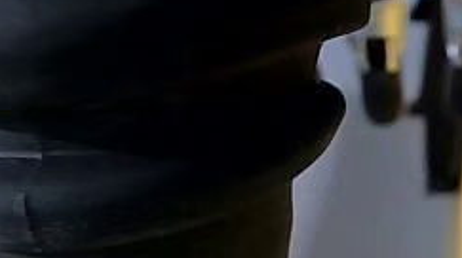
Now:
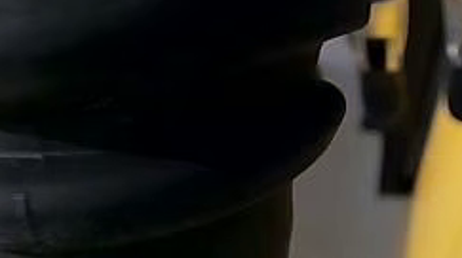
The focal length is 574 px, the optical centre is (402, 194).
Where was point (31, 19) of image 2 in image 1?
on the gripper
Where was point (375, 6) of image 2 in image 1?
on the gripper
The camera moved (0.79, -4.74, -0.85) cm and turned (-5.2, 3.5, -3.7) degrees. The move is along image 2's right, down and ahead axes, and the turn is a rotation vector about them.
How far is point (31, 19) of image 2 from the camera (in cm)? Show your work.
In image 1: it moves with the camera, so can't triangulate
Depth ≈ 4.3 cm
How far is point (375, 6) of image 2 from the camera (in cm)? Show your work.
In image 1: it moves with the camera, so can't triangulate
Depth ≈ 12.8 cm
